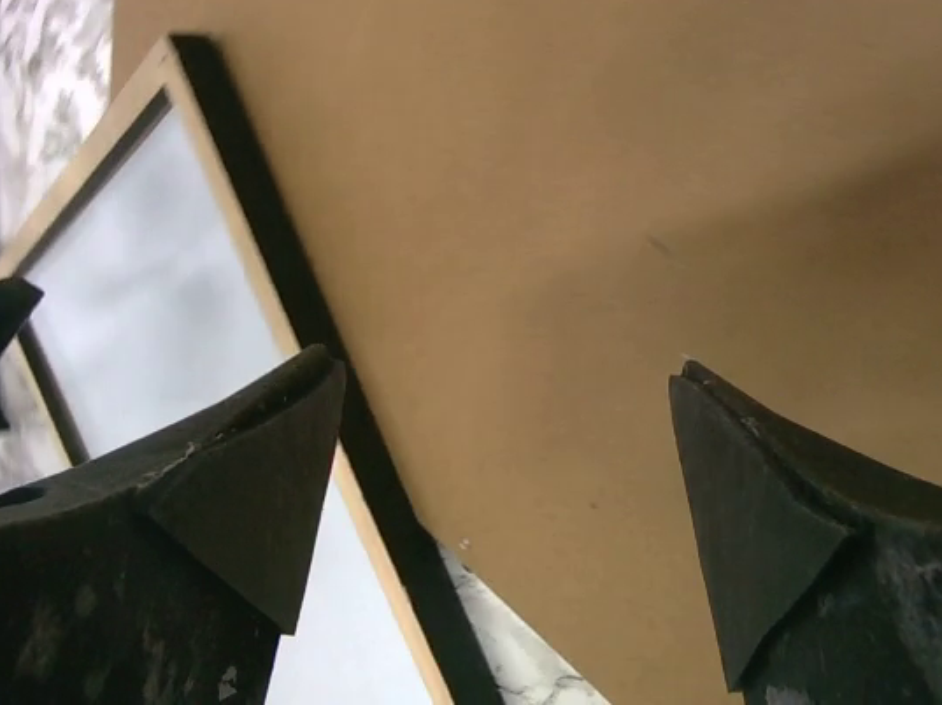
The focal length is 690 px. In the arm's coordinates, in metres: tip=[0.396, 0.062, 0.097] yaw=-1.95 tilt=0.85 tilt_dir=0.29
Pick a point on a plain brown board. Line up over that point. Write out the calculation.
Plain brown board: at (600, 125)
Where the gripper would land: (661, 300)
Error right in the picture ~ -0.021 m
Error up in the picture ~ 0.053 m
Picture right, in the arm's axes = (cos(yaw), sin(yaw)) = (cos(-1.95), sin(-1.95)) = (-0.370, -0.929)
Picture up, in the arm's axes = (-sin(yaw), cos(yaw)) = (0.929, -0.370)
Move = error right * picture right + error up * picture up = -0.021 * (-0.370, -0.929) + 0.053 * (0.929, -0.370) = (0.057, 0.000) m
Target = tip + move = (0.396, 0.062) + (0.057, 0.000) = (0.453, 0.062) m
Length of the move = sqrt(0.057**2 + 0.000**2) = 0.057 m
Lined up before the move (within 0.02 m)? 0.057 >= 0.02, so no
